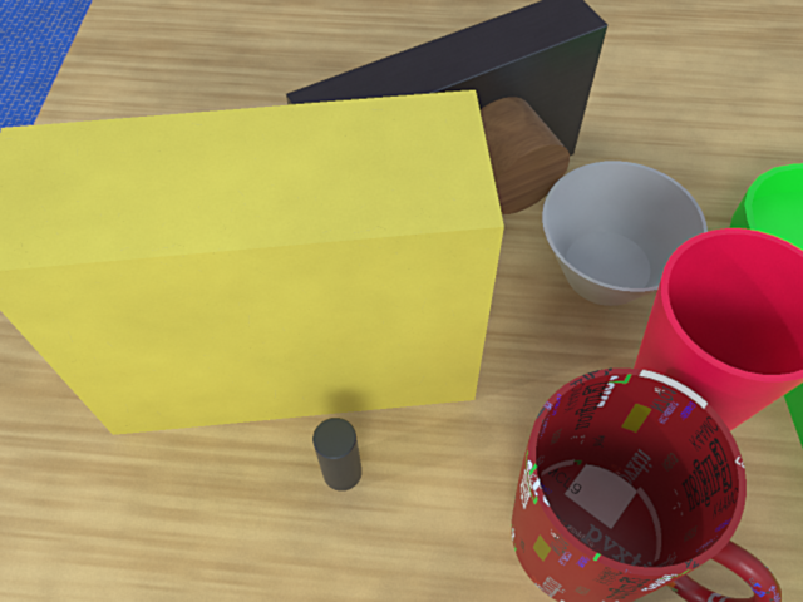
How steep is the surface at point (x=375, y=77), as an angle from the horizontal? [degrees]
0
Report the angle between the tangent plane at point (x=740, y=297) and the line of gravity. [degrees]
6
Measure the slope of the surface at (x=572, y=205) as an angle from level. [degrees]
67
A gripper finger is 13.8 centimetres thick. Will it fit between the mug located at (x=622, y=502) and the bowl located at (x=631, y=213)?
no
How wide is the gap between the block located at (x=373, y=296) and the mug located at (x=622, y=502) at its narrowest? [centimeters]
4.7
